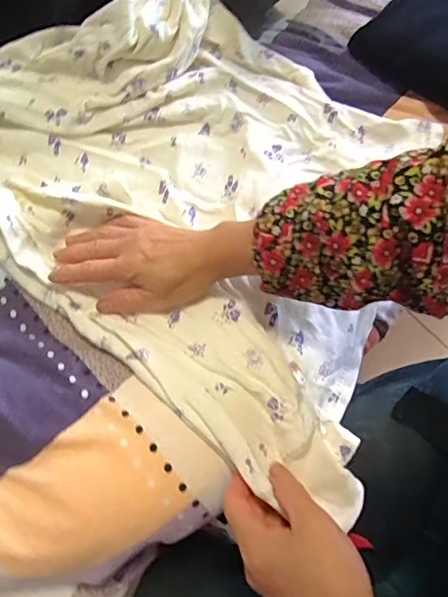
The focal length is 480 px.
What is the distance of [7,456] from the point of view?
0.390 metres

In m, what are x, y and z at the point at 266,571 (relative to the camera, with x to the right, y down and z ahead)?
(0.026, 0.172, 0.328)

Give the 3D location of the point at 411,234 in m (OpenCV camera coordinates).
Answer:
(0.116, -0.041, 0.302)

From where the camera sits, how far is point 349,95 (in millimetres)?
522

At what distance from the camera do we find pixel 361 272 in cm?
33.5

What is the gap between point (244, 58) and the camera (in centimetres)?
52.0

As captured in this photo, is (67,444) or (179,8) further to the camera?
(179,8)

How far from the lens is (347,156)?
48.8 centimetres

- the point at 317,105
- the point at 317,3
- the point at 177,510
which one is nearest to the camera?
the point at 177,510

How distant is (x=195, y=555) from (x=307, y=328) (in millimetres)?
228

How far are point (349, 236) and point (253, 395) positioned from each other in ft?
0.491

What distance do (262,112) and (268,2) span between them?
147mm

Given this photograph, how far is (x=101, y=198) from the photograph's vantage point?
1.474 feet

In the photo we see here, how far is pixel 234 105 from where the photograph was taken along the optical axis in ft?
1.578

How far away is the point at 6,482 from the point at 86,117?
355 mm

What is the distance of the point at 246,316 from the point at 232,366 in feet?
0.155

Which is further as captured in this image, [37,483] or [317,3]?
[317,3]

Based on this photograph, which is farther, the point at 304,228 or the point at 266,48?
the point at 266,48

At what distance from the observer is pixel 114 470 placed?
373 millimetres

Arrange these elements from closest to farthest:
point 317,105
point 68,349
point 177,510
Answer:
point 177,510, point 68,349, point 317,105

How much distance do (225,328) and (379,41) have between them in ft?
1.256

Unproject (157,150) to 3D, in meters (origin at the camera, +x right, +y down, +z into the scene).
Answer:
(-0.071, -0.157, 0.488)

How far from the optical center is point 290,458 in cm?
39.0
